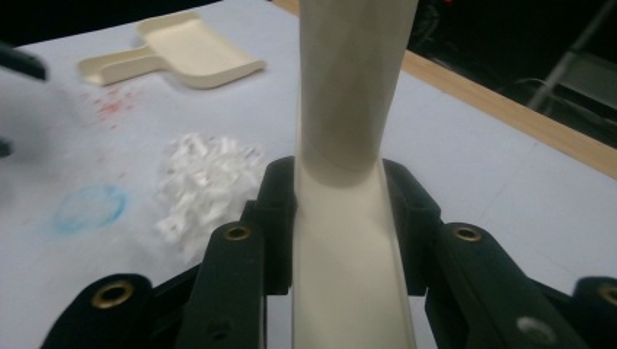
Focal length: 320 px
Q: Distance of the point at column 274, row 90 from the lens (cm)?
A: Roughly 37.4 cm.
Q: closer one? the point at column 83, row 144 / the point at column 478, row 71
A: The point at column 83, row 144.
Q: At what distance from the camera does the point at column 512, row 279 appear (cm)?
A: Roughly 5.8 cm.
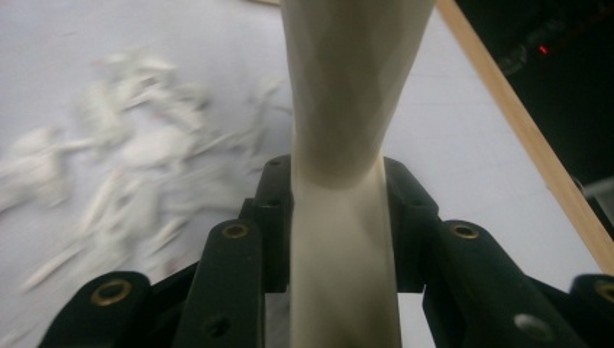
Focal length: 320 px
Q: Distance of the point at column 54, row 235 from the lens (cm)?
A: Roughly 11.2 cm.
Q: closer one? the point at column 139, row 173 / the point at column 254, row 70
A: The point at column 139, row 173.
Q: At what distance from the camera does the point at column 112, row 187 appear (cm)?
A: Roughly 12.5 cm.
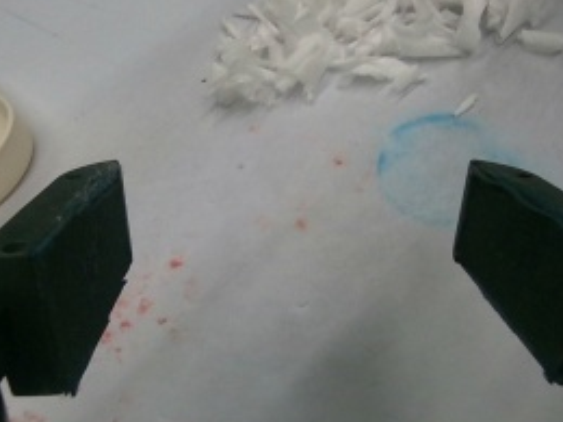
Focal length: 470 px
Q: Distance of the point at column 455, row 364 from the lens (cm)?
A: Roughly 12.5 cm.
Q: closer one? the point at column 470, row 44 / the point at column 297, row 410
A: The point at column 297, row 410.
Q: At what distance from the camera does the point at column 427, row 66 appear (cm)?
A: Roughly 19.3 cm.
